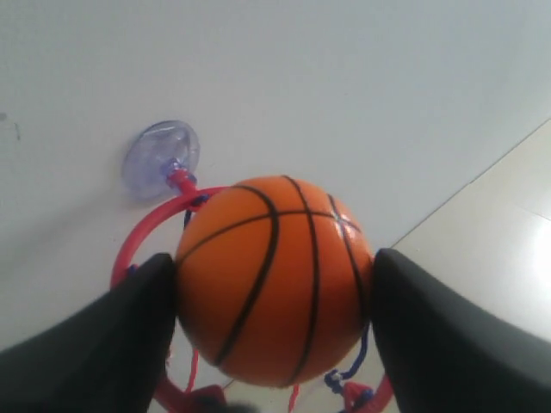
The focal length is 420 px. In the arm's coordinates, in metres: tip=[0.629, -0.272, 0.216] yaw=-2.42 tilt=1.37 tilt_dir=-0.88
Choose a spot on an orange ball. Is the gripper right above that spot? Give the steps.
Orange ball: at (274, 280)
Spot straight below the gripper: (279, 300)
Error right in the image ~ -0.004 m
Error up in the image ~ -0.010 m, ignoring height (the point only appears above the landing spot because of the viewpoint)
Image right, in the arm's axes = (cos(yaw), sin(yaw)) = (cos(-2.42), sin(-2.42)) = (-0.751, -0.661)
Image up, in the arm's axes = (-sin(yaw), cos(yaw)) = (0.661, -0.751)
Move = error right * image right + error up * image up = -0.004 * (-0.751, -0.661) + (-0.010) * (0.661, -0.751) = (-0.004, 0.010) m
Target = tip + move = (0.629, -0.272) + (-0.004, 0.010) = (0.625, -0.262) m
Length of the move = sqrt((-0.004)**2 + 0.010**2) = 0.011 m
Lined up (within 0.02 m)? 0.011 < 0.02, so yes
